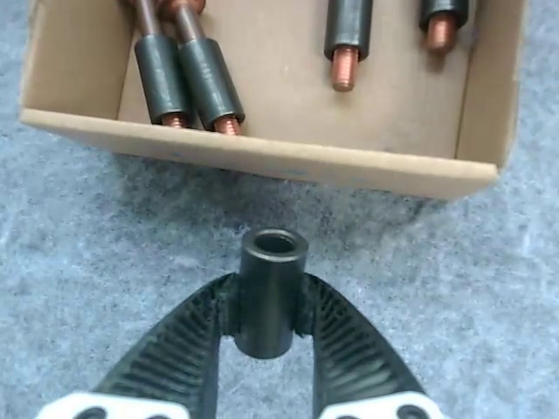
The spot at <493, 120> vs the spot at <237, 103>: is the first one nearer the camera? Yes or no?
yes
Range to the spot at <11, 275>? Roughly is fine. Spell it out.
one hundred eighty-six millimetres
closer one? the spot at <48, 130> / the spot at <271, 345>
the spot at <271, 345>
